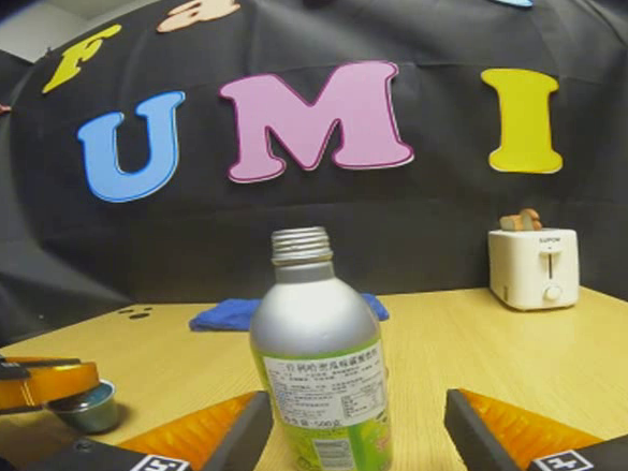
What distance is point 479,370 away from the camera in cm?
29.9

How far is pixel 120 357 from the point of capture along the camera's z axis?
437mm

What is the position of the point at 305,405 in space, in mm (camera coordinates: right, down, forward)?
(-5, 92, 153)

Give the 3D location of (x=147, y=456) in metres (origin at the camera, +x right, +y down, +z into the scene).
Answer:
(-0.049, 0.066, 0.071)

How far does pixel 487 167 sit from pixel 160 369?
687 mm

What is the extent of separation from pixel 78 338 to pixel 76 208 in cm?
43.0

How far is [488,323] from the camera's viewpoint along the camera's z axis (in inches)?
17.56

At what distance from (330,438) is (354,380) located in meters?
0.040

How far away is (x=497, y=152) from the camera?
24.71 inches

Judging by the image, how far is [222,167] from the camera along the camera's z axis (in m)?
0.742

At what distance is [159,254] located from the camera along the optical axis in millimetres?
794

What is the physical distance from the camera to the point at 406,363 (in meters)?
0.348

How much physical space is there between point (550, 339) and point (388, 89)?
0.591 metres

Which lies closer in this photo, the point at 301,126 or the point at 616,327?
the point at 616,327

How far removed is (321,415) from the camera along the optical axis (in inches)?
5.96

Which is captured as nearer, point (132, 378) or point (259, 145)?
point (132, 378)

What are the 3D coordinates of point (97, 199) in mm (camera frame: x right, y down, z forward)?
(-574, -138, 809)

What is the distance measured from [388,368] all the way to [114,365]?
1.214 feet

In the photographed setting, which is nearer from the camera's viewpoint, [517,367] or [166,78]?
[517,367]

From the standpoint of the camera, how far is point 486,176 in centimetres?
63.7

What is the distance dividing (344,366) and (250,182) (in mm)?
631
